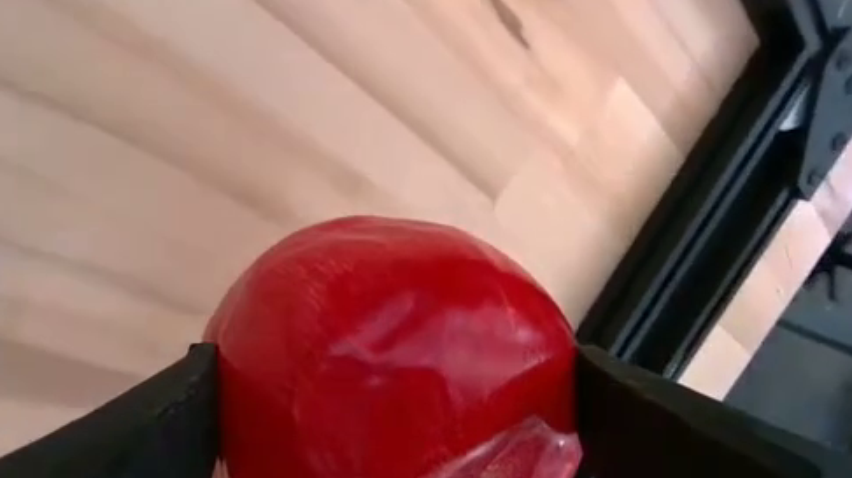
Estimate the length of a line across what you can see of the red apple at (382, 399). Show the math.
Physical size ≈ 6.0 cm
Edges: (222, 408), (572, 389)
Apparent size = sqrt((572 - 222)^2 + (408 - 389)^2) = 351 px
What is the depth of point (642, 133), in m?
0.257
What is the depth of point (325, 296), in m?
0.089
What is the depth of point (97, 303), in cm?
17.0
